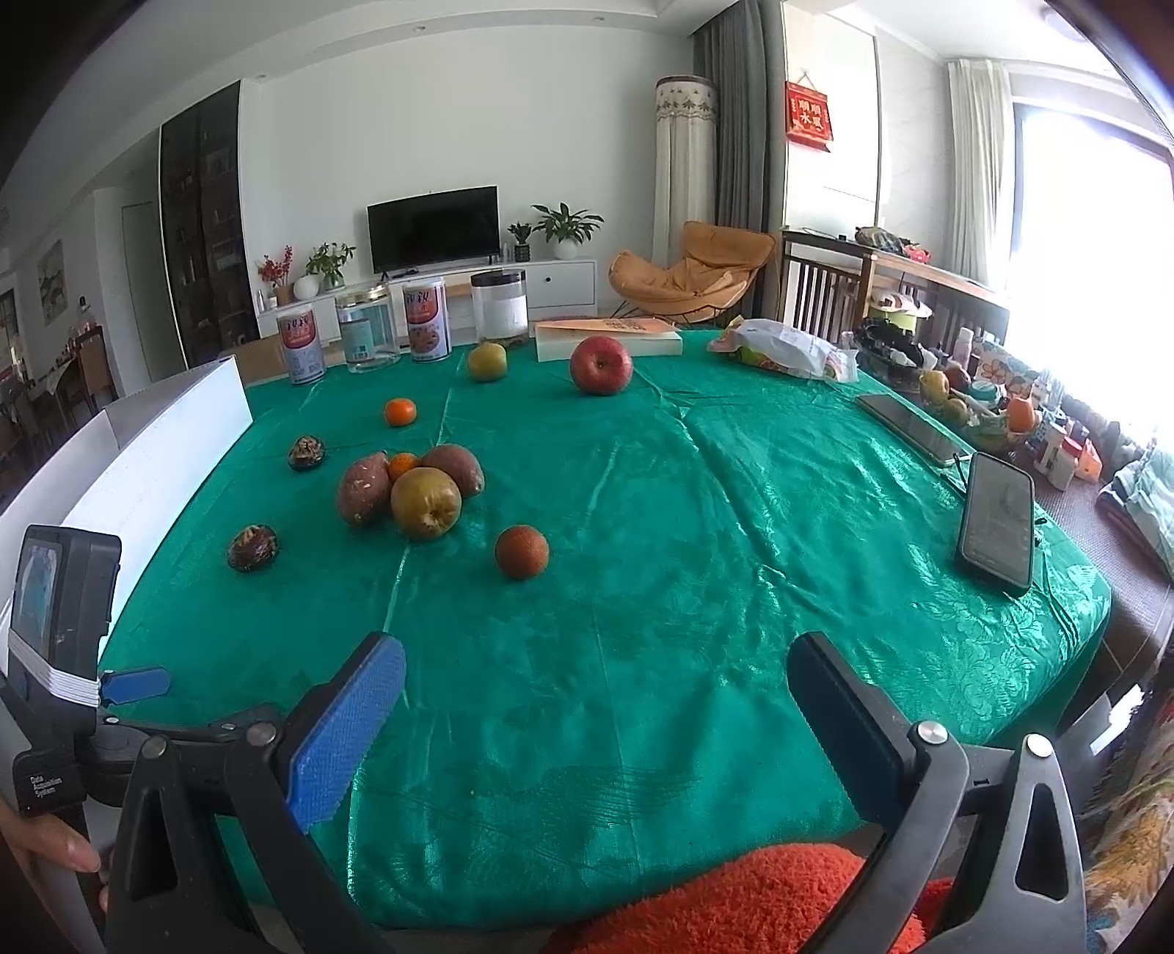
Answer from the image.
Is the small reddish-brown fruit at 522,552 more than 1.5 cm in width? yes
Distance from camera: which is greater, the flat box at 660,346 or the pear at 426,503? the flat box
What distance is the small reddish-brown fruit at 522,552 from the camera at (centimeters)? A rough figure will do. 26 cm
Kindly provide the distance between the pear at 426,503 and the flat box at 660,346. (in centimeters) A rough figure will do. 45 cm
